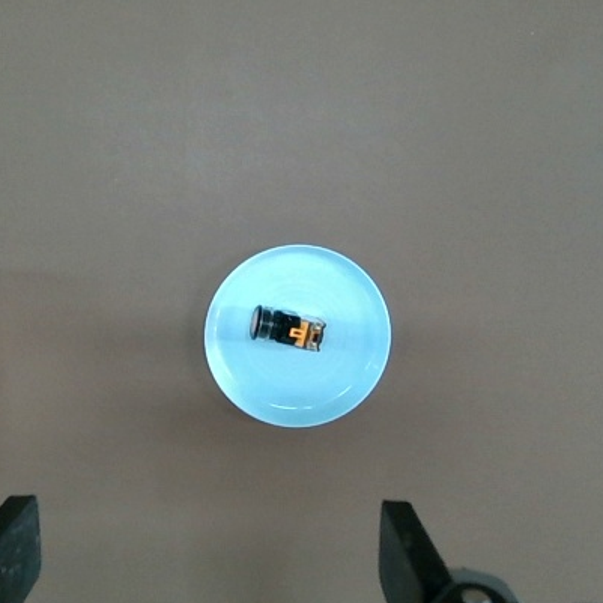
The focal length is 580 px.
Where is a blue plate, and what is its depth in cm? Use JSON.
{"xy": [290, 387], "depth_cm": 59.3}
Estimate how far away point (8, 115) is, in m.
0.57
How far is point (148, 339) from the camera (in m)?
0.60
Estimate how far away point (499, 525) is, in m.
0.63
